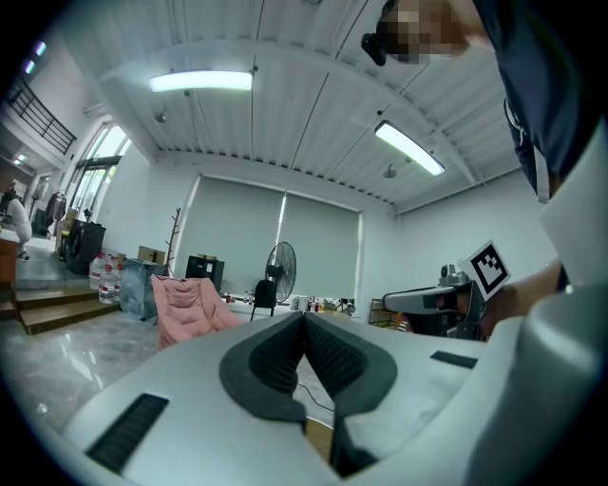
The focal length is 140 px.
> What's the distance to the spot at pixel x=370, y=182 from the camera position?
(1) 2.6 meters (2) 1.6 meters
1
> Please tell me the depth of the spot at pixel x=388, y=181 as seen from the camera.
(1) 6.9 meters (2) 4.1 meters (3) 1.5 meters (4) 2.5 meters
4
> Pick the nearer of the spot at pixel x=177, y=271 and the spot at pixel x=256, y=127.
(1) the spot at pixel x=177, y=271 (2) the spot at pixel x=256, y=127
2
> From where this photo was taken, how far away is the spot at pixel x=328, y=114?
(1) 1.4 meters (2) 5.2 meters (3) 0.7 meters (4) 2.7 meters
1
> Say the depth of the spot at pixel x=314, y=281.
(1) 2.7 meters (2) 4.5 meters
1
> What depth does the camera see the spot at pixel x=294, y=240 at?
(1) 2.7 meters (2) 5.1 meters (3) 1.5 meters (4) 0.8 meters
1
